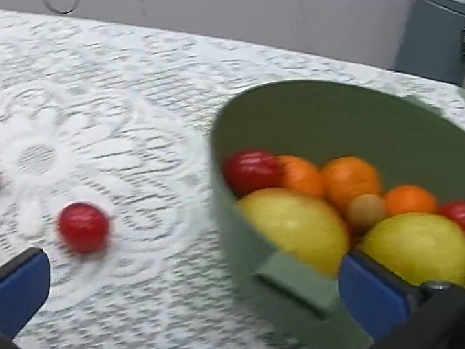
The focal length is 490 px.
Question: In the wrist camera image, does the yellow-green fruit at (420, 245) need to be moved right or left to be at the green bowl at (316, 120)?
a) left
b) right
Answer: a)

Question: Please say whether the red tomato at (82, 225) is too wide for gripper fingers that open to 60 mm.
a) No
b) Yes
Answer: a)

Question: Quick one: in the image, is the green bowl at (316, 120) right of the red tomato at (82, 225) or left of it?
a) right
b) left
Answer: a)

